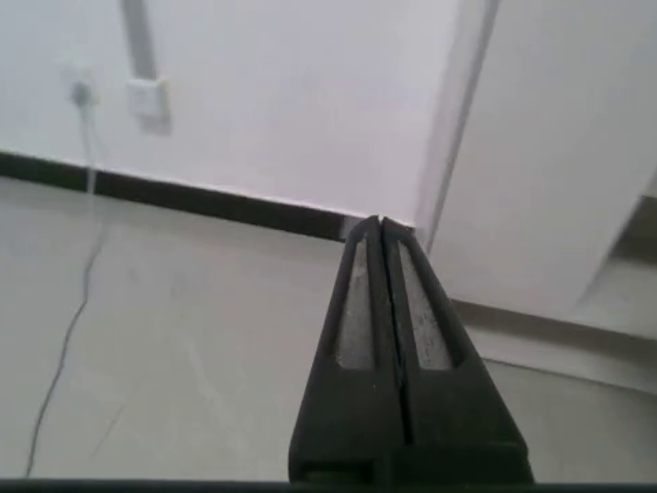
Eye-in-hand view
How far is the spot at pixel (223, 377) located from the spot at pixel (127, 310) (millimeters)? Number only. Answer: 251
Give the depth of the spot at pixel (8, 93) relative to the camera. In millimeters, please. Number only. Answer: 1007
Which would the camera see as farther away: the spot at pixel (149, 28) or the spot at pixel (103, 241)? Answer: spot at pixel (103, 241)
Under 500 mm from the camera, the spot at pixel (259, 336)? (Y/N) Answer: N.
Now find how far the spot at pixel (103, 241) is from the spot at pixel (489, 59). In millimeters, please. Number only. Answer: 869
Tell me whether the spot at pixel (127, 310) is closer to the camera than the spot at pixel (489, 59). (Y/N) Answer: N.
